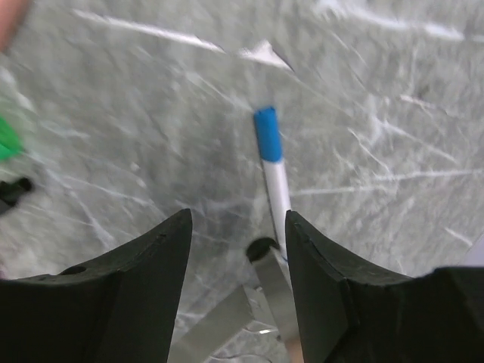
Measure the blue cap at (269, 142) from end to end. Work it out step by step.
Physical size ~ 3.1 cm
Edge pixels: (264, 108), (272, 161)
Size in pixels = sqrt((272 - 264)**2 + (161 - 108)**2) = 54 px
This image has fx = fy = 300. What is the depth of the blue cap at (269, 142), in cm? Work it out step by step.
Depth = focal length * physical size / size in pixels = 300 * 3.1 / 54 = 17.2 cm
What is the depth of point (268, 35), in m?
0.145
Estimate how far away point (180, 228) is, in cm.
12.4
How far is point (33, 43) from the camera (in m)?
0.120
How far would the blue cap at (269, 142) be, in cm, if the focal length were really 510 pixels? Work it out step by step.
Depth = focal length * physical size / size in pixels = 510 * 3.1 / 54 = 29.3 cm
